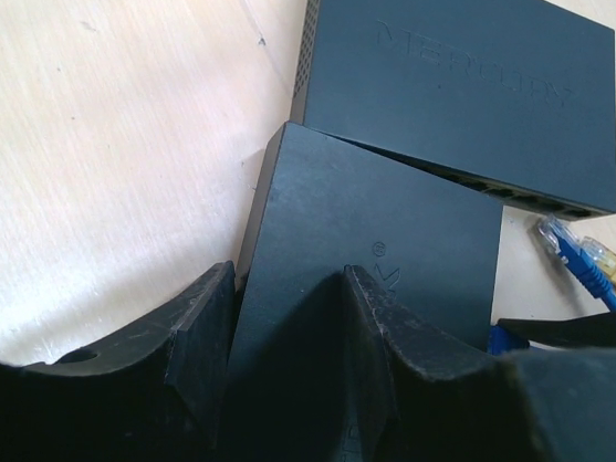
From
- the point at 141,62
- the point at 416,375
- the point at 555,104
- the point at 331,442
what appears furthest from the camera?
the point at 555,104

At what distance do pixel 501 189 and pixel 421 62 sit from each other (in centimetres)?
6.5

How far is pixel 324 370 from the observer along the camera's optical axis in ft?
0.465

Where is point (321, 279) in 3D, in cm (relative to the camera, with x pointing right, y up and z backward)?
(0.4, -1.6, -14.5)

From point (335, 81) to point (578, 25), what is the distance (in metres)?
0.142

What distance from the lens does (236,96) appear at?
0.571ft

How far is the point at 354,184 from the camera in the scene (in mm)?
154

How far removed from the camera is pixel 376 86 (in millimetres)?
168

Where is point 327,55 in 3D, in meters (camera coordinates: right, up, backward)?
(0.008, 0.067, -0.163)

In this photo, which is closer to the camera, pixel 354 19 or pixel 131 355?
pixel 131 355

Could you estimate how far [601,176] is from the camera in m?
0.202

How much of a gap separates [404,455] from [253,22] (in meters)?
0.172

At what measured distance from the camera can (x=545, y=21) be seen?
0.673 feet

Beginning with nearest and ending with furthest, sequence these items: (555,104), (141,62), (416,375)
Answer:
(416,375) → (141,62) → (555,104)

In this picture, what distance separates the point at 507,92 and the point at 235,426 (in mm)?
174

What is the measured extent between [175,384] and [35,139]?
0.110 metres

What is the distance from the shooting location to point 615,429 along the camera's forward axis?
0.098 feet

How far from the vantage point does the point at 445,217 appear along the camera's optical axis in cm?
16.6

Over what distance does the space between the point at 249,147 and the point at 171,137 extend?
0.098 feet

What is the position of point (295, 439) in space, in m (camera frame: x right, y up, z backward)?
(-0.004, -0.066, -0.136)

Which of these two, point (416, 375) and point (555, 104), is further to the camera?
point (555, 104)

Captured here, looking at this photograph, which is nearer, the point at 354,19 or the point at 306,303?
the point at 306,303

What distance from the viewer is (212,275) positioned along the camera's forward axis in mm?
132
